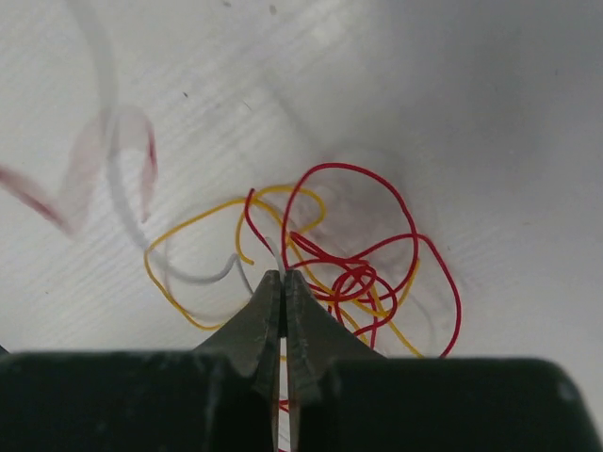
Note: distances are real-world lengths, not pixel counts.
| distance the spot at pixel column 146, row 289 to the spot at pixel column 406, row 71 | 16.6 cm |
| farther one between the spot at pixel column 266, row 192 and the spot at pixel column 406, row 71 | the spot at pixel column 266, row 192 |
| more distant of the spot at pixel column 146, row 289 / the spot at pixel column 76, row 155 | the spot at pixel column 146, row 289 |
